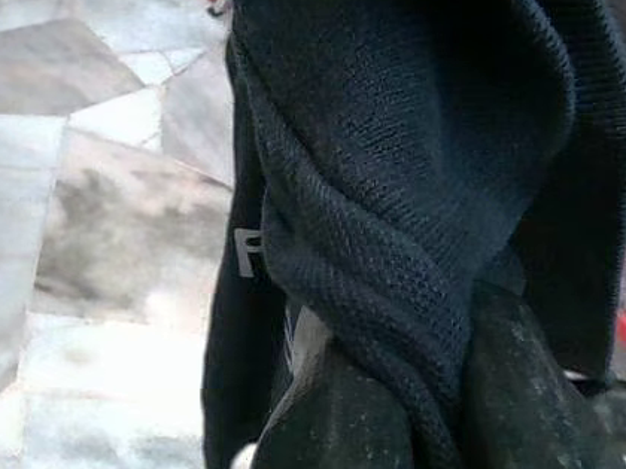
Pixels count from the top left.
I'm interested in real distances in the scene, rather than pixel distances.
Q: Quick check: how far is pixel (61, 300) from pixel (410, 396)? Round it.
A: About 96cm
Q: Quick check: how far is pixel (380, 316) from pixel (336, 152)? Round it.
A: About 2cm
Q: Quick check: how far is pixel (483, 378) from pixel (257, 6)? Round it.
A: About 5cm
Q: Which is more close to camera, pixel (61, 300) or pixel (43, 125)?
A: Pixel (61, 300)
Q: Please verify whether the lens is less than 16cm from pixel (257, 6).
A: Yes
